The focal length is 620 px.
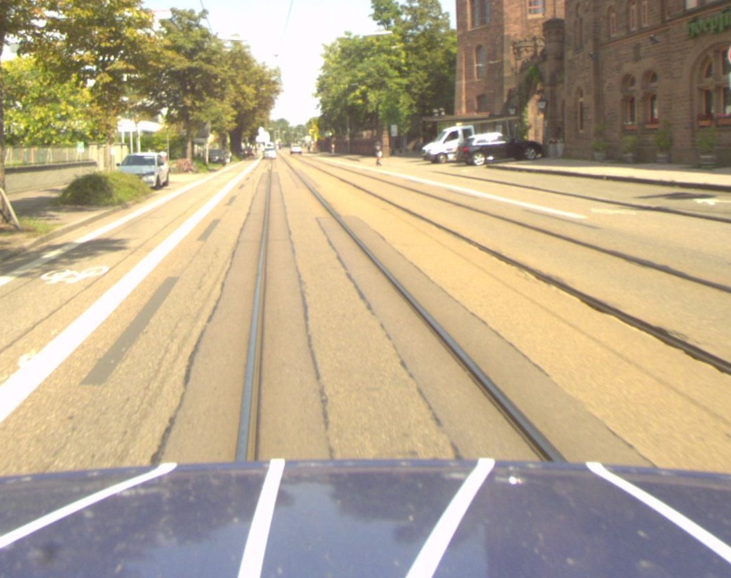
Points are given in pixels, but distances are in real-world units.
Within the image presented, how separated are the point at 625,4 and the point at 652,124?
17.1 feet

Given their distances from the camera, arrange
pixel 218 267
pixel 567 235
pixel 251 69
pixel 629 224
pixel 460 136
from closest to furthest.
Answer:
pixel 218 267
pixel 567 235
pixel 629 224
pixel 460 136
pixel 251 69

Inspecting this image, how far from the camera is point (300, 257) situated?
365 inches

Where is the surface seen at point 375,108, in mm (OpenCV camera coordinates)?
(989, -21018, 70461)

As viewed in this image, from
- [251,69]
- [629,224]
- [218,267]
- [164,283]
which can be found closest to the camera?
[164,283]

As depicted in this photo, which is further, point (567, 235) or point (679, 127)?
point (679, 127)

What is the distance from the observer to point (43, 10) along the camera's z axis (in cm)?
1157

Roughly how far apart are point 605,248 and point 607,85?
2102cm

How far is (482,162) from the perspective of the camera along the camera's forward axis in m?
34.5

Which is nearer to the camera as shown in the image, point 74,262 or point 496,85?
point 74,262

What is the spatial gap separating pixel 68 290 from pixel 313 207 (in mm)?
9631

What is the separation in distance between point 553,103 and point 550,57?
100 inches

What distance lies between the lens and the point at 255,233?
37.7 feet

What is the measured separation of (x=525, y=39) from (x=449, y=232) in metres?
36.6

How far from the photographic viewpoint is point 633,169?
24.2m

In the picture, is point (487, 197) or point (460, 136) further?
point (460, 136)

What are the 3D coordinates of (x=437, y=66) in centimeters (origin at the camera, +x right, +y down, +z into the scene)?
(887, -2748, 7494)

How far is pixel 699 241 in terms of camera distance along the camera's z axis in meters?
10.9

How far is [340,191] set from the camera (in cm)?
2086

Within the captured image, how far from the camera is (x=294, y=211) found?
50.6 feet

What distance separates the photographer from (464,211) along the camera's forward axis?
15.0m

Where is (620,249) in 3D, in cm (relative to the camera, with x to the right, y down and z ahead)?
(369, -67, 990)

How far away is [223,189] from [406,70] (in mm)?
57597
